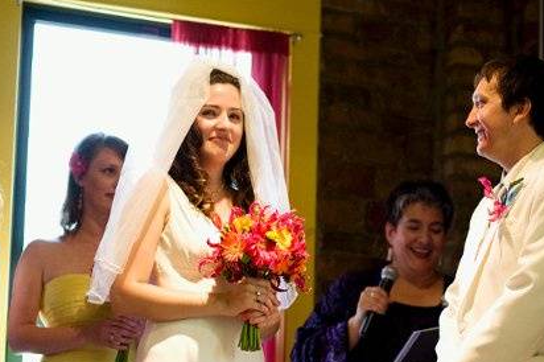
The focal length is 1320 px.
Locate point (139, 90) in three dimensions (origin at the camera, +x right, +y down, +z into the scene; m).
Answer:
(-0.58, -0.40, 5.84)

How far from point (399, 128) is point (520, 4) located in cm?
83

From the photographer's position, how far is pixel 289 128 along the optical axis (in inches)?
228

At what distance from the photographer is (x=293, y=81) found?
5.85 meters

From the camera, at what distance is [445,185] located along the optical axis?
6028 mm

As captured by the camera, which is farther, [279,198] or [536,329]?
[279,198]

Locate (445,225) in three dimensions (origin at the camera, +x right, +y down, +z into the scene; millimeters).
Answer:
(614, 156, 4667)

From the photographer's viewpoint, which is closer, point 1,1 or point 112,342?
point 112,342

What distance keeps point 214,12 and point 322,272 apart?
1.23m

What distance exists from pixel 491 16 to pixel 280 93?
1.12m

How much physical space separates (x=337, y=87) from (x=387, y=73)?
0.91ft

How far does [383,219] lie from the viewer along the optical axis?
597 cm

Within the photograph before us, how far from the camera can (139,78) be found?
5853mm

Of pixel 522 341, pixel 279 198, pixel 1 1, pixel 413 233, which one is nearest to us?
pixel 522 341

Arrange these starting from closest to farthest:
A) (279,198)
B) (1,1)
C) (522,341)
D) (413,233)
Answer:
(522,341) → (279,198) → (413,233) → (1,1)

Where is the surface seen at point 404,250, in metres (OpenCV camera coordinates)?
(0.46, 0.24, 4.61)

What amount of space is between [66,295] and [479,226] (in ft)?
4.52

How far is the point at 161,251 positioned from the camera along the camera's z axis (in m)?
3.47

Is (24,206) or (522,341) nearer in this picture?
(522,341)

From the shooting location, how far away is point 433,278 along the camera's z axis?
184 inches

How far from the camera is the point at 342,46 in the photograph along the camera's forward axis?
6.06m

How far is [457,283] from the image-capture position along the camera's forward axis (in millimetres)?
3516

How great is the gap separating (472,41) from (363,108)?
1.98ft
